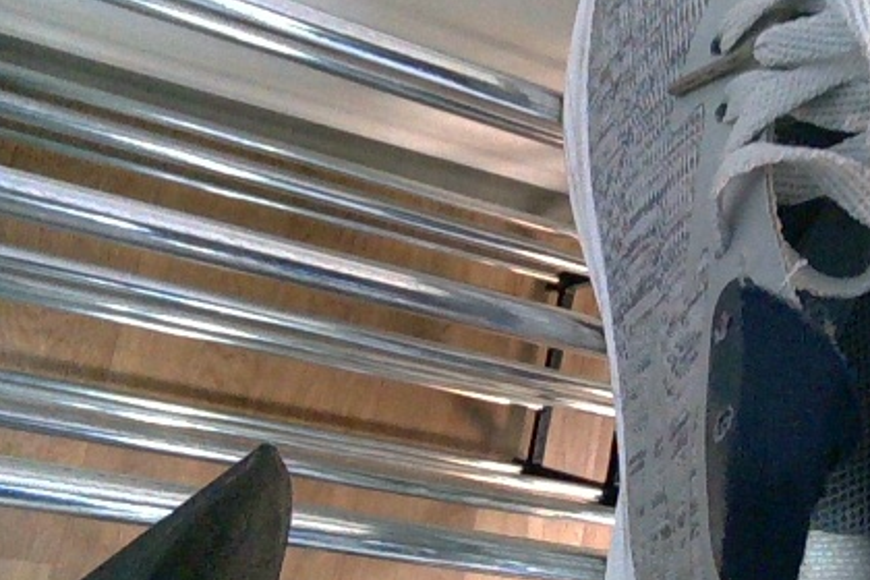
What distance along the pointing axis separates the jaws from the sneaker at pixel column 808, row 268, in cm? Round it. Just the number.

2

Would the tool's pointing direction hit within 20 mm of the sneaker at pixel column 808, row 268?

nope

